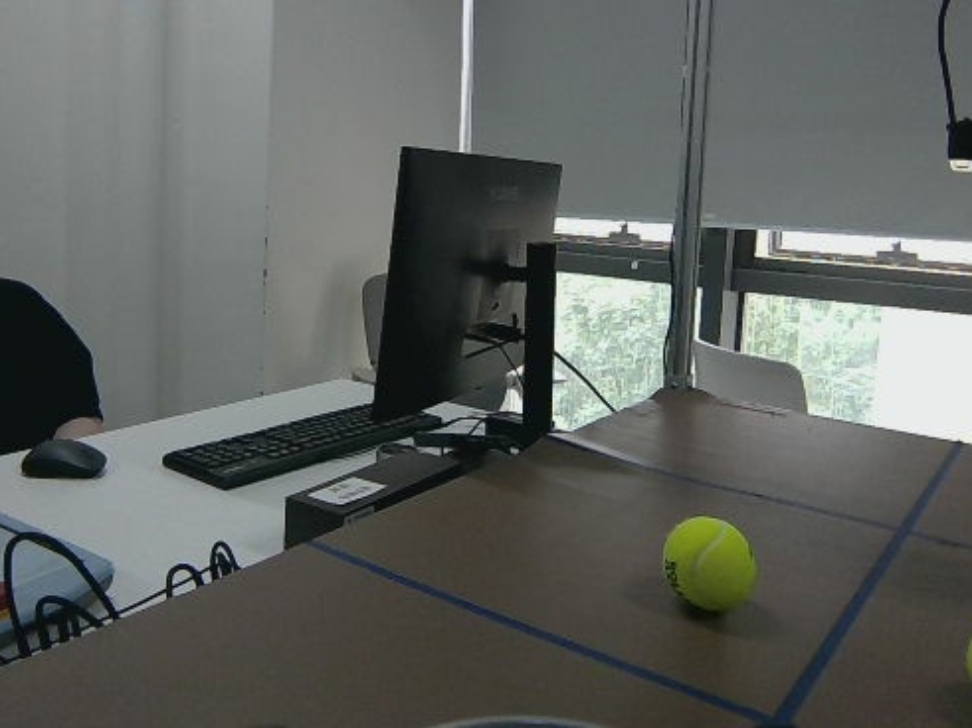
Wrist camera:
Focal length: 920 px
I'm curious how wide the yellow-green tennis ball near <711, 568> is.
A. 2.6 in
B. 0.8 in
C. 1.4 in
A. 2.6 in
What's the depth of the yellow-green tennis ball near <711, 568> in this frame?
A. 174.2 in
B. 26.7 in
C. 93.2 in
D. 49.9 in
B. 26.7 in
